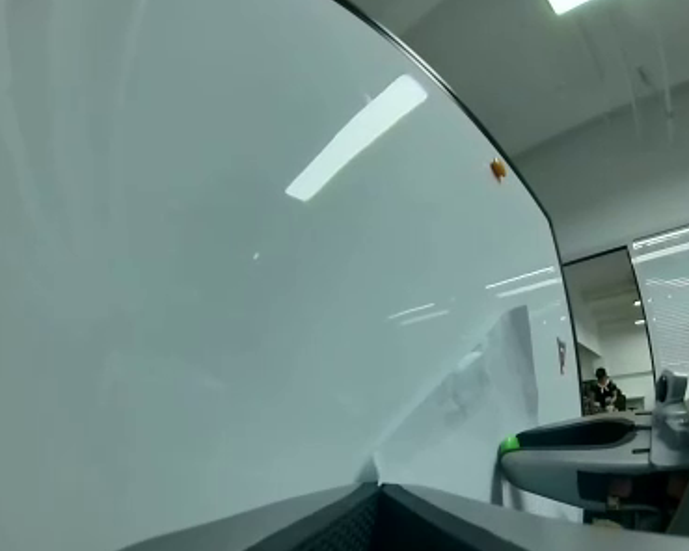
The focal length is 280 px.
what's the real distance the surface at (313, 451) to the surface at (600, 324)
Answer in centimetres. Return JSON.
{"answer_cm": 315}
What's the straight distance from the surface at (611, 172) over to the surface at (535, 274)? Answer in centimetres. Return JSON.
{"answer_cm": 258}
Estimate how far from the lens the surface at (617, 291) is. Answer in centimetres. Return JSON.
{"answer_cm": 185}
